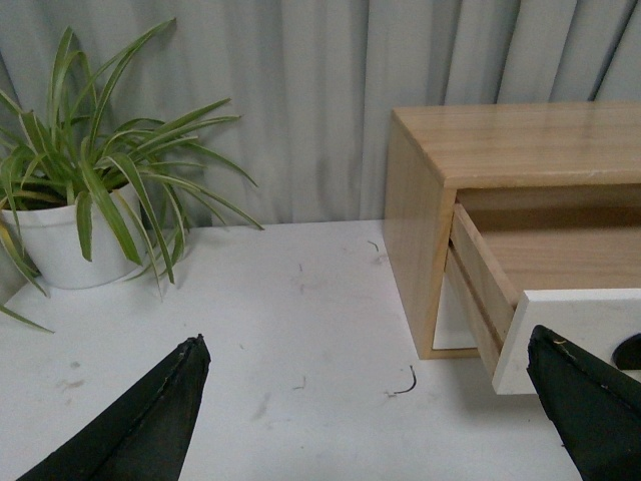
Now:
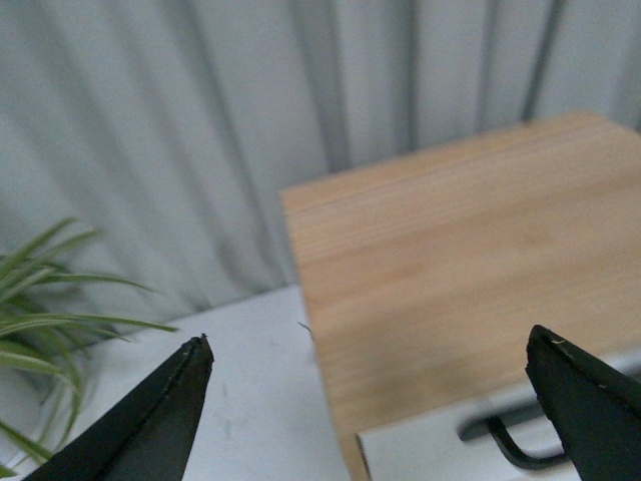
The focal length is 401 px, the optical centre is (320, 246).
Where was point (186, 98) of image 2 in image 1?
[339, 26]
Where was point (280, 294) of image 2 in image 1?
[353, 221]
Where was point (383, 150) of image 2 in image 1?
[468, 105]
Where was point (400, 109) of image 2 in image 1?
[488, 75]
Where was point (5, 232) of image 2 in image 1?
[176, 100]
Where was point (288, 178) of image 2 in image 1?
[393, 109]
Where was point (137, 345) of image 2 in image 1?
[227, 232]
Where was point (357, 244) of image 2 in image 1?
[452, 131]
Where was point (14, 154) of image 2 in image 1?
[210, 39]
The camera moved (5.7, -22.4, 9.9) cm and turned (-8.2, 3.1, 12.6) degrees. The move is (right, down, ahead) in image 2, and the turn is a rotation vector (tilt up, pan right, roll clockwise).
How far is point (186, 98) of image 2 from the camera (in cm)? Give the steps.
Same point in image 1: (339, 26)
Lens distortion: small
Without the rotation = (339, 26) rotated by (8.2, -3.1, -12.6) degrees = (258, -52)
Shift in y = -52 - 98 = -150 px
Pixels from centre = -52 - 246 = -298 px
Depth = (focal length × move down - pixels from centre × move ahead) / shift = (401 × (-22.4) - (-298) × 9.9) / (-150) = (-8982.4 - (-2950.2)) / (-150) = -6032.2 / (-150) = 40.2 cm
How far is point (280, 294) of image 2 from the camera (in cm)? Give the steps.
Same point in image 1: (353, 221)
Lens distortion: small
Without the rotation = (353, 221) rotated by (8.2, -3.1, -12.6) degrees = (319, 159)
Shift in y = 159 - 294 = -135 px
Pixels from centre = 159 - 246 = -87 px
Depth = (focal length × move down - pixels from centre × move ahead) / shift = (401 × (-22.4) - (-87) × 9.9) / (-135) = (-8982.4 - (-861.3)) / (-135) = -8121.1 / (-135) = 60.2 cm
